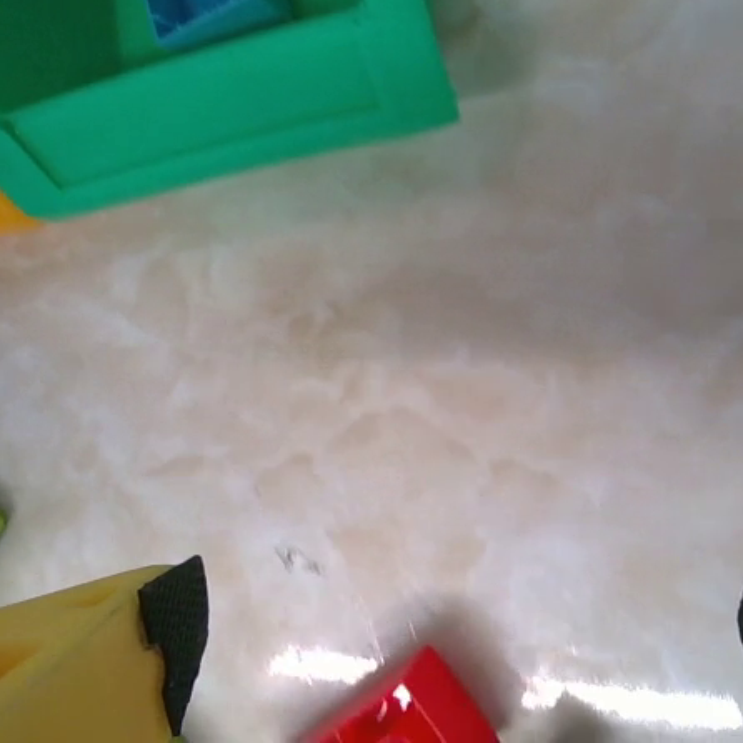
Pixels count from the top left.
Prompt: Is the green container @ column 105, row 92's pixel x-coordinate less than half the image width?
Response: yes

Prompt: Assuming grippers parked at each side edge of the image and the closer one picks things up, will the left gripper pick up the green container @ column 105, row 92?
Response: yes

